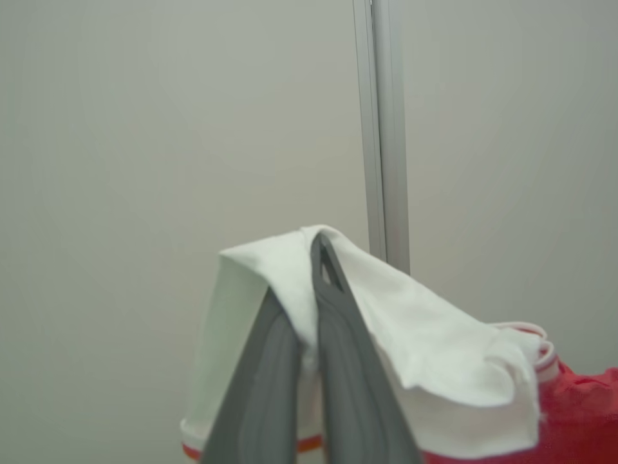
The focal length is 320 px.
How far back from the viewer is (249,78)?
39.3 centimetres

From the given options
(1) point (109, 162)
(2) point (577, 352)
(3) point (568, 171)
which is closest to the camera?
(1) point (109, 162)

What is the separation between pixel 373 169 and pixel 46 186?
1.338 feet

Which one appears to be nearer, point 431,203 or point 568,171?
point 431,203

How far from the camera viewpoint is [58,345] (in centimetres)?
38.1

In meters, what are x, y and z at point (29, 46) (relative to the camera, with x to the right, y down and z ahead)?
(-0.304, -0.202, 0.327)

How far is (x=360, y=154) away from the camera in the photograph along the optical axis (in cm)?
44.8

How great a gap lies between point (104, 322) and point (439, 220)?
1.604 feet

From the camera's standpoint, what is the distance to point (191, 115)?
0.38 meters

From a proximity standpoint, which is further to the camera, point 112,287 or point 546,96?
point 546,96

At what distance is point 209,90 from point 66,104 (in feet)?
0.52

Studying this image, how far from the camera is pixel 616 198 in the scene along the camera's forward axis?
59.2cm

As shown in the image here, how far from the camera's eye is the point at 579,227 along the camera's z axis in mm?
577

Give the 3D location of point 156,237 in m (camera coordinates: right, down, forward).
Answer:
(-0.189, 0.007, 0.392)

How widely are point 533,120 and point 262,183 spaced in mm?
471

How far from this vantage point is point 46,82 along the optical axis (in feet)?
1.11

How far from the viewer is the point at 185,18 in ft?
1.19

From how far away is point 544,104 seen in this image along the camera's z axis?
1.691 ft

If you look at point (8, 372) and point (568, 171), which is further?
point (568, 171)

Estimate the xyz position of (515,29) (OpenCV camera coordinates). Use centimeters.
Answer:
(33.4, -32.8, 48.1)

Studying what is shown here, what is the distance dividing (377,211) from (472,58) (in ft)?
0.93

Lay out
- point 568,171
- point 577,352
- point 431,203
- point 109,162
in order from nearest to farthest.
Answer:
point 109,162 → point 431,203 → point 568,171 → point 577,352

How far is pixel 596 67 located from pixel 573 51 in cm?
6.6
